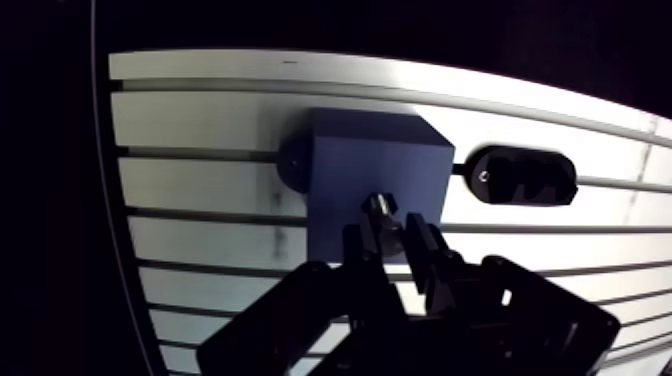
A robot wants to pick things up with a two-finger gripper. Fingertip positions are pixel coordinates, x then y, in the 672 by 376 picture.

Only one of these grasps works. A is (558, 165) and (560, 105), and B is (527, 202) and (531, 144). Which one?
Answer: B

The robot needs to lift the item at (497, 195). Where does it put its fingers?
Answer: [[518, 212], [532, 134]]

